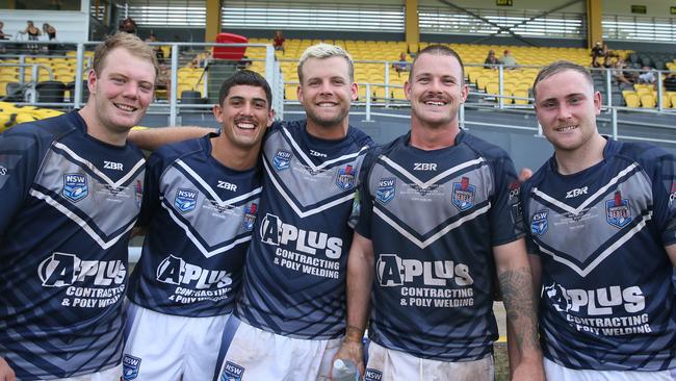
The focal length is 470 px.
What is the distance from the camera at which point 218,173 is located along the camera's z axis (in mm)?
2512

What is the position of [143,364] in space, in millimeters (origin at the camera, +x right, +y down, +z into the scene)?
(-970, 867, 2344)

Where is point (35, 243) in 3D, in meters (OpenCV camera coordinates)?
(-1.25, 0.22, 1.95)

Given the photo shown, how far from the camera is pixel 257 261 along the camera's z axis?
2.40 m

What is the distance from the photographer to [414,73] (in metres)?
2.21

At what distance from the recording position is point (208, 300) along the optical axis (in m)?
2.43

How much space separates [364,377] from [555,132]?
1.40 metres

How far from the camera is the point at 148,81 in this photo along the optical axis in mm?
2178

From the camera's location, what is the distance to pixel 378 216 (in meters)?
2.21

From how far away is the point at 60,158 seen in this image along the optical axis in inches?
78.1

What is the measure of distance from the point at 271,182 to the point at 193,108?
6301 mm

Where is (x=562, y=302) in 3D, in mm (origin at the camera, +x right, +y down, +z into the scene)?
(953, 476, 2004)

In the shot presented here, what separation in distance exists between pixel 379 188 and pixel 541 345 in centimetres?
101

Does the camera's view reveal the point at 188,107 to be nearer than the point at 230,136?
No

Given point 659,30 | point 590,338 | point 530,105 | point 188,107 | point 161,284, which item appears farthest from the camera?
point 659,30

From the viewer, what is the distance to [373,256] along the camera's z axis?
2.27m

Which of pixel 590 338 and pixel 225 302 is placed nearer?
pixel 590 338

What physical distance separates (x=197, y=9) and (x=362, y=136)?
1848 cm

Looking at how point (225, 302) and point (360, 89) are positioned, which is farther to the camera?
point (360, 89)

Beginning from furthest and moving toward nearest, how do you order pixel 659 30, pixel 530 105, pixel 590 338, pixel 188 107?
pixel 659 30
pixel 530 105
pixel 188 107
pixel 590 338

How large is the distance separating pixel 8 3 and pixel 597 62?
1981 centimetres

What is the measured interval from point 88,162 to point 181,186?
497 mm

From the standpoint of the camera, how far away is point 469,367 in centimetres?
206
